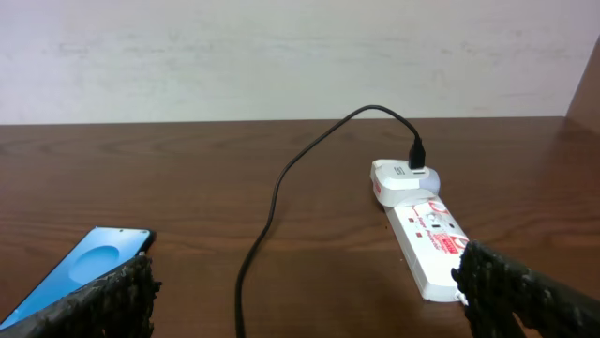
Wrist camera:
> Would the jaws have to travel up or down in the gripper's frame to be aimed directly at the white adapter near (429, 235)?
down
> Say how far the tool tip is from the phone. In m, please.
0.301
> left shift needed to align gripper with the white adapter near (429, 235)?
No.
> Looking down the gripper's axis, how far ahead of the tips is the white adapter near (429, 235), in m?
0.175
